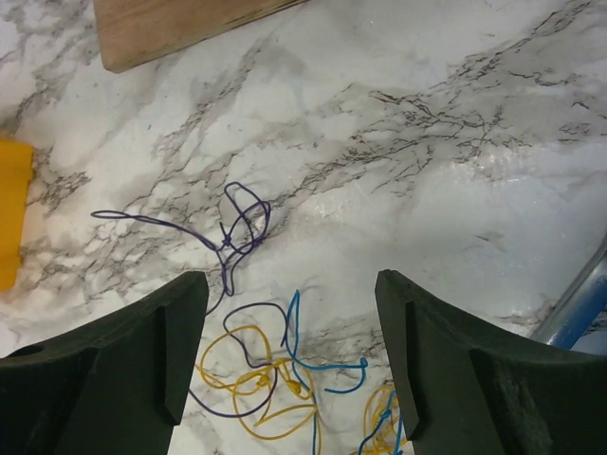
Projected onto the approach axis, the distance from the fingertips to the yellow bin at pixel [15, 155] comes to 18.8 centimetres.
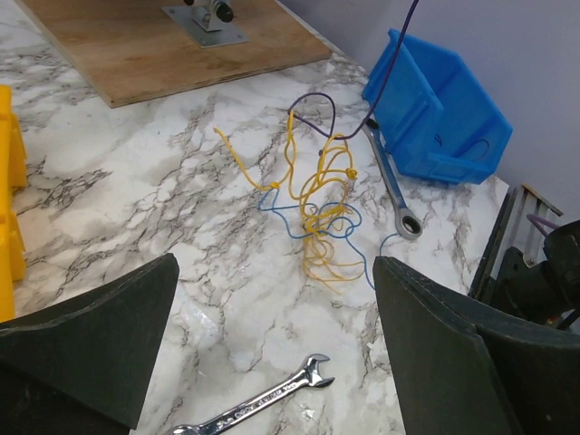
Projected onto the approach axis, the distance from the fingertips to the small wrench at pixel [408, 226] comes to 21.9 centimetres.
